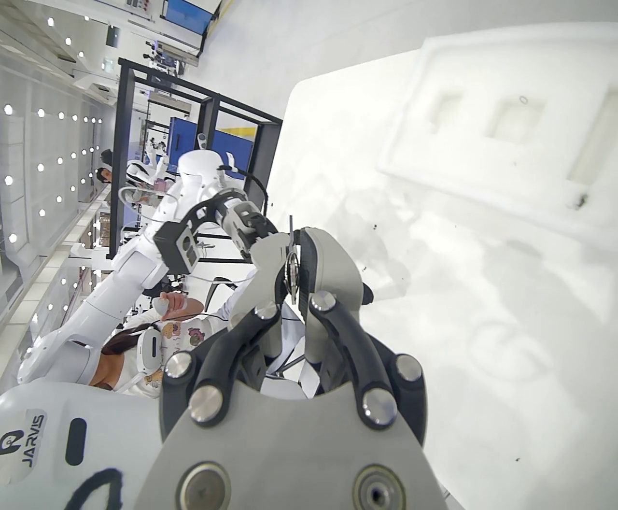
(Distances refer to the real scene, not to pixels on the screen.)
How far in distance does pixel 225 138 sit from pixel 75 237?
5.265 m

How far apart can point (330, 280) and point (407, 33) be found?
4.655ft

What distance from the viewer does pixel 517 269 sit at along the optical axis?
0.844ft

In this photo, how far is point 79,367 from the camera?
456 millimetres

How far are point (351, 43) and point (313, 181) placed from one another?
1260 millimetres

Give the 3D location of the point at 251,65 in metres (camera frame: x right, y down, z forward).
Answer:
(-0.569, -2.029, 2.488)

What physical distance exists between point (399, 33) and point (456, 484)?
1556 mm

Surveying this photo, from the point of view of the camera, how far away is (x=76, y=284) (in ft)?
16.363

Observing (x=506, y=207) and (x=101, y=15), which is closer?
(x=506, y=207)

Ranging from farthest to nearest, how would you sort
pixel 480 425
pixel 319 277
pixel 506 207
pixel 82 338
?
pixel 82 338, pixel 480 425, pixel 506 207, pixel 319 277

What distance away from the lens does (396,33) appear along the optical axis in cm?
103.4

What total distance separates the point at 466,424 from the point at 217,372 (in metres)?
0.386

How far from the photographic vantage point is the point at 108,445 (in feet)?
1.014

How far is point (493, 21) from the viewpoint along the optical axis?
0.711 m

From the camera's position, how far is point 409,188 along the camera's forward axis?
37.9 centimetres

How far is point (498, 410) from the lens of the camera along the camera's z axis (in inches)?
10.15

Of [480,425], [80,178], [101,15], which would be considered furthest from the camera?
[80,178]

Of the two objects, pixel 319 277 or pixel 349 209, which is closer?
pixel 319 277

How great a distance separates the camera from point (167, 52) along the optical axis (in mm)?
4553

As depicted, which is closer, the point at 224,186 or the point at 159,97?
the point at 224,186

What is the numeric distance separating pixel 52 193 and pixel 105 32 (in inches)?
141.63

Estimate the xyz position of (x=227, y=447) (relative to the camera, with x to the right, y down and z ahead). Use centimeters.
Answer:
(-1.7, 4.5, 4.9)

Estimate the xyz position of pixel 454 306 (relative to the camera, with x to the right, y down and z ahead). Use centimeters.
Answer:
(21.1, 8.3, 31.2)
